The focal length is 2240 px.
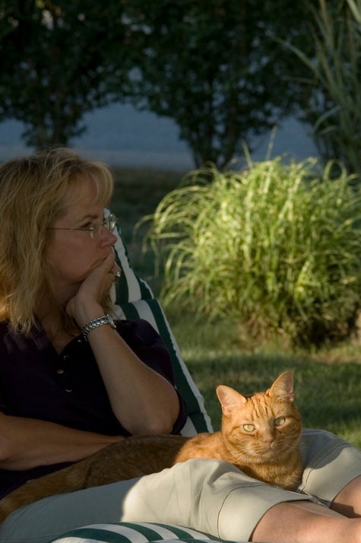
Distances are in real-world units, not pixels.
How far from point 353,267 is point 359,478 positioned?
8.55 m

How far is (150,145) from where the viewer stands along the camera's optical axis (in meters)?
33.8

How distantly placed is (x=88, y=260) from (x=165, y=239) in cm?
1184

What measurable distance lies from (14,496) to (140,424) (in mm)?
604

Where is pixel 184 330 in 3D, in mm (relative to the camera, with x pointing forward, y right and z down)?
(13754, 23, 361)

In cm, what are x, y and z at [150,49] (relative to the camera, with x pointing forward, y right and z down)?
(2079, -27, -206)

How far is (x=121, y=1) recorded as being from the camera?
67.4 ft

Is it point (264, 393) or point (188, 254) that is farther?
point (188, 254)

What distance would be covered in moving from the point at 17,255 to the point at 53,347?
272mm

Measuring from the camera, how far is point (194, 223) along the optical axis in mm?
14224

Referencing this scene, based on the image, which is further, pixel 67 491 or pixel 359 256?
pixel 359 256

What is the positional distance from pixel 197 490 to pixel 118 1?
16183mm

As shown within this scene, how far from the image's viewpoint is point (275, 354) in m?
13.0

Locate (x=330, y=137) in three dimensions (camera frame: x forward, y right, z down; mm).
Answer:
(17305, 1153, -1032)

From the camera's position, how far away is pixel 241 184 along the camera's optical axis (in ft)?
45.5

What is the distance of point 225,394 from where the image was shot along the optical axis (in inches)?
215

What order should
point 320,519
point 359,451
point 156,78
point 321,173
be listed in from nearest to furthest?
1. point 320,519
2. point 359,451
3. point 321,173
4. point 156,78

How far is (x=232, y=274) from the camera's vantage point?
1340 cm

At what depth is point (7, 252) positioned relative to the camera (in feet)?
18.7

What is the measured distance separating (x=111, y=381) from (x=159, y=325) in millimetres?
1488

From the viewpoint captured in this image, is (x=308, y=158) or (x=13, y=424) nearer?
(x=13, y=424)

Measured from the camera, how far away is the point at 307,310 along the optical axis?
13.4m

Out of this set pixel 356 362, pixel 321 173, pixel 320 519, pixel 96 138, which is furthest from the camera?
pixel 96 138
